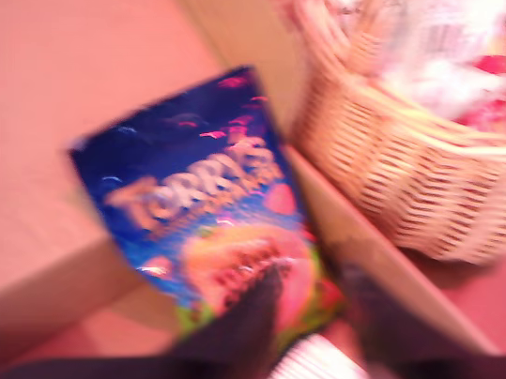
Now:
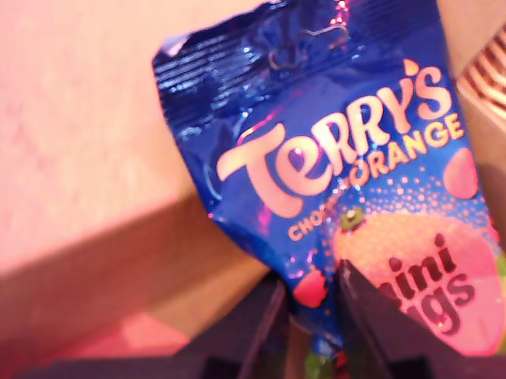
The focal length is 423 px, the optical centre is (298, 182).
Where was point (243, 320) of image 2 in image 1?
on the gripper
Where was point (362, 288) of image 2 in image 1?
on the gripper
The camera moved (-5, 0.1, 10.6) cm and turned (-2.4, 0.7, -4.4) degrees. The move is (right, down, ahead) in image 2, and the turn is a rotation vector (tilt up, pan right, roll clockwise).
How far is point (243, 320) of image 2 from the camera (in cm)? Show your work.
Same point in image 1: it moves with the camera, so can't triangulate
Estimated depth ≈ 9.4 cm
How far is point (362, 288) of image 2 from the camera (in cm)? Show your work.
Same point in image 1: it moves with the camera, so can't triangulate
Estimated depth ≈ 10.9 cm
